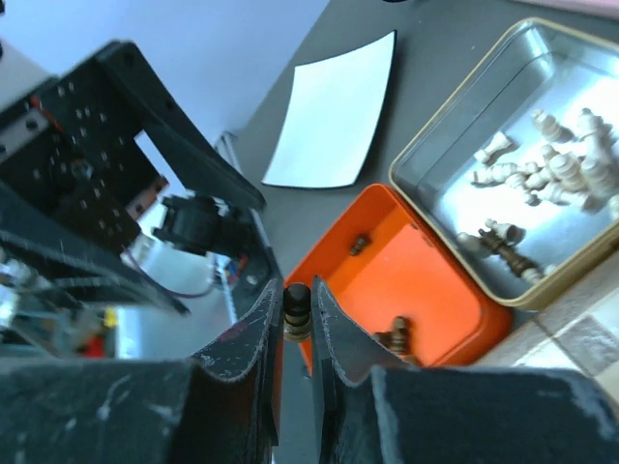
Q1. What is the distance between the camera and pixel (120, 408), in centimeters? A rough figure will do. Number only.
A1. 3

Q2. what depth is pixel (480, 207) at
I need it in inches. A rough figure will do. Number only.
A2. 14

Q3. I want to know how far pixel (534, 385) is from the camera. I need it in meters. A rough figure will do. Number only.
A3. 0.03

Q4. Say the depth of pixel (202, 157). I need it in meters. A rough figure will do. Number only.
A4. 0.23

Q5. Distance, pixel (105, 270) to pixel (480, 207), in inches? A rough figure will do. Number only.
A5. 12

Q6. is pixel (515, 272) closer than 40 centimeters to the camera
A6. yep

